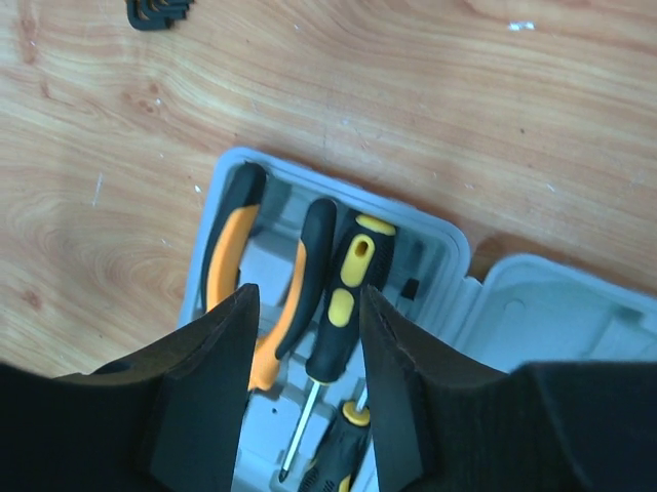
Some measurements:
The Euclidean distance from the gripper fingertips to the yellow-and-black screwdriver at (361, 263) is 31 mm.
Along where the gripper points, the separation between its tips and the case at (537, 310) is 8 mm.
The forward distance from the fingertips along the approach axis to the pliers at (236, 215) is 41 mm.
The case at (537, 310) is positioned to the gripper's right.
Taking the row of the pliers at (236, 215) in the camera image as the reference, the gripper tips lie below it.
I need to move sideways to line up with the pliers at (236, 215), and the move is 32 mm to the left.
